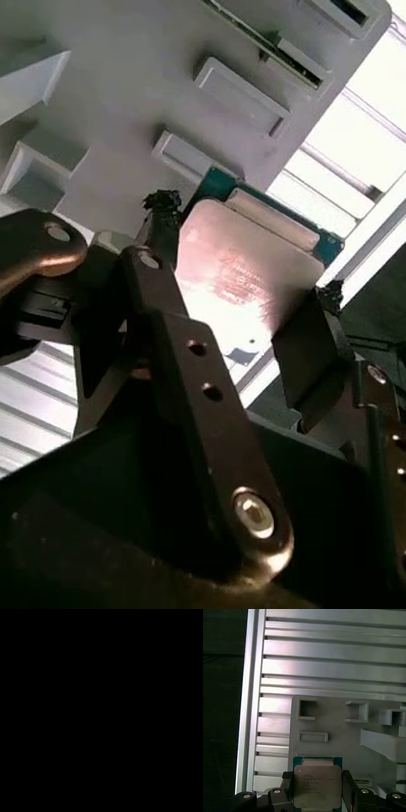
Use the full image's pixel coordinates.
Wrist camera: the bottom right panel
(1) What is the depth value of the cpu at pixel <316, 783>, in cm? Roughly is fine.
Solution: It's 15 cm away.
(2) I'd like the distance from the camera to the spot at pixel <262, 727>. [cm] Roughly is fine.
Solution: Approximately 34 cm.
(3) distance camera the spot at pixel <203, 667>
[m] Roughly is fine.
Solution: It's about 1.22 m away.
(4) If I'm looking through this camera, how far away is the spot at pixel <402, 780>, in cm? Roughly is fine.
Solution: Estimated at 34 cm.
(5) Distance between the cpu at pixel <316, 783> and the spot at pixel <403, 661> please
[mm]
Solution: Around 321 mm.
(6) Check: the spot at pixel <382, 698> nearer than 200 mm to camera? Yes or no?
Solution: no
